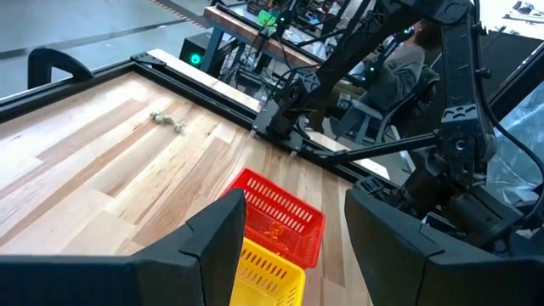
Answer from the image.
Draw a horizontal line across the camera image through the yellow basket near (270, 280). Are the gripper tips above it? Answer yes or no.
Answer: Yes.
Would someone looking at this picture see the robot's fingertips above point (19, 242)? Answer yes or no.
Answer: Yes.
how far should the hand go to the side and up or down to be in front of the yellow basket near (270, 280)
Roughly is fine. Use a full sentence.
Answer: The gripper is lined up with the yellow basket near (270, 280) once it moves 0.01 meters to the left and 0.21 meters down.
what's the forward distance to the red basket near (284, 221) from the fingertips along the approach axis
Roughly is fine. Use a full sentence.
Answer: Projected onto the approach axis, the distance from the fingertips to the red basket near (284, 221) comes to 0.29 meters.
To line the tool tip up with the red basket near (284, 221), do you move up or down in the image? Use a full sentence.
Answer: For the fingers to point right at the red basket near (284, 221), the wrist-cam view says move down.
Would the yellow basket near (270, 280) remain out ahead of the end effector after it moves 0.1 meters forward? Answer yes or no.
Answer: yes
